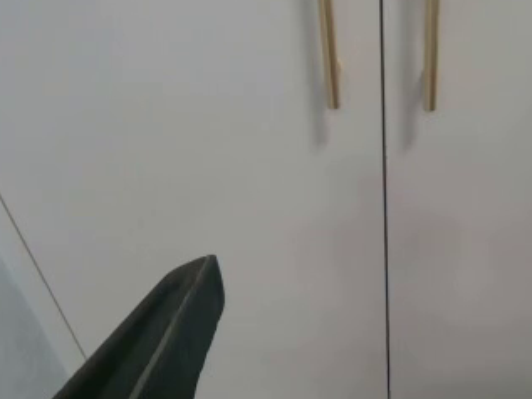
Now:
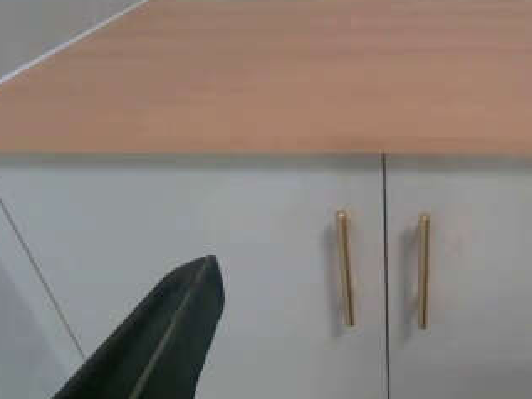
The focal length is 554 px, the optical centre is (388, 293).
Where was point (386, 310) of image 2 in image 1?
[383, 96]
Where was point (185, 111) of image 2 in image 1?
out of view
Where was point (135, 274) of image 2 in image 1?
[47, 32]
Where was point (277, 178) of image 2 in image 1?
out of view
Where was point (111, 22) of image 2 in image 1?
out of view
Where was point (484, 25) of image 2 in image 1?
out of view
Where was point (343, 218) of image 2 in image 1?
out of view
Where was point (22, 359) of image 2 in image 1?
out of view
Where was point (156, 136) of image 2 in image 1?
out of view
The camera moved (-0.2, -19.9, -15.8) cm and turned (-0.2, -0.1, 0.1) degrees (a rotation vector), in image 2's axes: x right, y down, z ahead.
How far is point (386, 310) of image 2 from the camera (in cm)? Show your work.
In image 1: (383, 96)
Lens distortion: small
Without the rotation = (383, 96) rotated by (0.2, 0.1, -0.1) degrees = (384, 94)
Disparity in y = 94 - 310 = -216 px
Pixels from centre = 94 - 293 = -199 px
Depth = (focal length × move down - pixels from centre × move ahead) / disparity = (554 × (-19.9) - (-199) × (-15.8)) / (-216) = (-11024.6 - 3144.2) / (-216) = -14168.8 / (-216) = 65.6 cm
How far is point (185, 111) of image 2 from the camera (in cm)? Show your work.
In image 1: out of view, so can't triangulate
Estimated depth ≈ 54.6 cm
